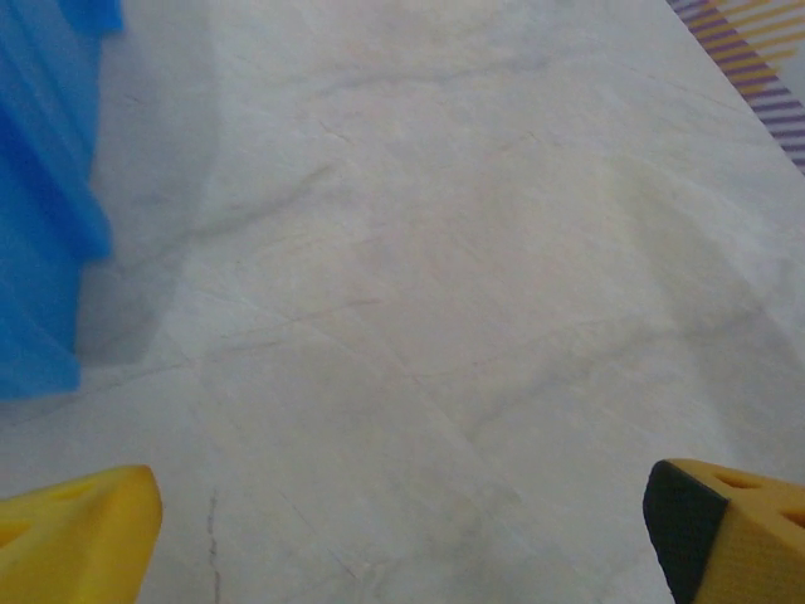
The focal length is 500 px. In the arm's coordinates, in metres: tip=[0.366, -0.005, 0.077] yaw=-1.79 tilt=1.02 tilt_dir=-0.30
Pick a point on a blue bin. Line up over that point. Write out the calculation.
Blue bin: at (54, 225)
Going straight down, the gripper lands at: (377, 533)
Gap right in the image ≈ -0.109 m
Gap up in the image ≈ 0.088 m
Image right, in the arm's axes = (cos(yaw), sin(yaw)) = (cos(-1.79), sin(-1.79)) = (-0.217, -0.976)
Image up, in the arm's axes = (-sin(yaw), cos(yaw)) = (0.976, -0.217)
Move = gap right · image right + gap up · image up = -0.109 · (-0.217, -0.976) + 0.088 · (0.976, -0.217) = (0.110, 0.087) m
Target = tip + move = (0.366, -0.005) + (0.110, 0.087) = (0.476, 0.082) m
Distance to move = √(0.110² + 0.087²) = 0.140 m
Lined up before the move (within 0.02 m)? 0.140 ≥ 0.02, so no
